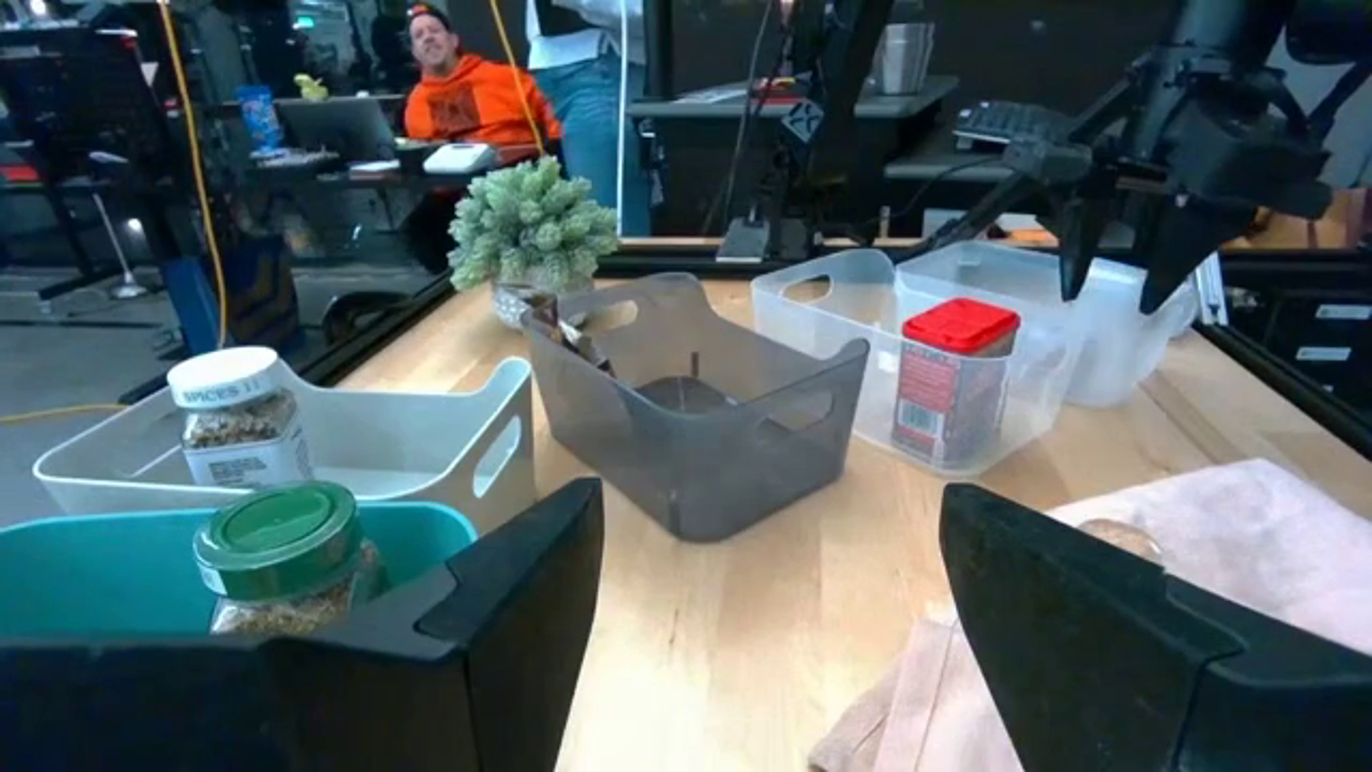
<question>What's the physical length of the red-capped jar at pixel (959, 335)? Reply in plain English.</question>
<answer>Roughly 103 millimeters at its longest.</answer>
<question>Find the true width of the red-capped jar at pixel (959, 335). Reply in plain English.</question>
<answer>I'd estimate 57 millimeters.</answer>
<question>If you stretched a string from the green-lidded jar at pixel (288, 558) straight to the red-capped jar at pixel (959, 335), how long would it be? Reply in plain English.</question>
<answer>Around 340 millimeters, point to point.</answer>
<question>What's the distance from my viewpoint to the green-lidded jar at pixel (288, 558)? Reply in plain English.</question>
<answer>Around 197 millimeters.</answer>
<question>What distance is the red-capped jar at pixel (959, 335) from the camera at? Reply in plain English.</question>
<answer>The red-capped jar at pixel (959, 335) sits about 392 millimeters away.</answer>
